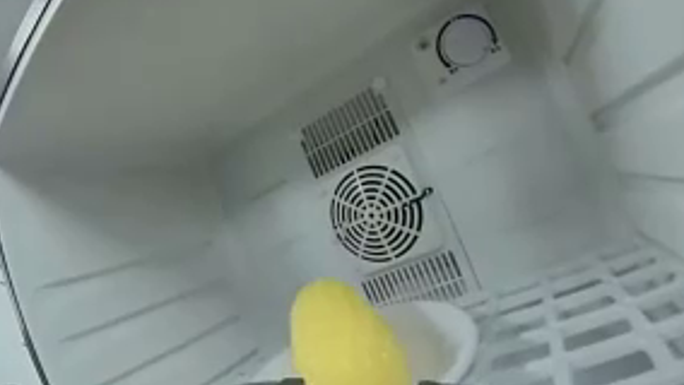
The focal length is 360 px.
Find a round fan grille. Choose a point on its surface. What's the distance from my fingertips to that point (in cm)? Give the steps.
Where the fingertips would meet: at (341, 373), depth ≈ 10.7 cm
Round fan grille: at (376, 205), depth ≈ 29.0 cm
Ahead = object depth - fingertip depth = 29.0 - 10.7 = 18.3 cm
Right of the fingertips ≈ 1.7 cm
Down from the fingertips ≈ -5.1 cm
Straight-line distance = sqrt(ahead^2 + right^2 + down^2) = sqrt(18.3^2 + 1.7^2 + (-5.1)^2) = 19.1 cm
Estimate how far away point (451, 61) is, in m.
0.262
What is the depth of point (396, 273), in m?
0.302
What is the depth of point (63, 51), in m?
0.155
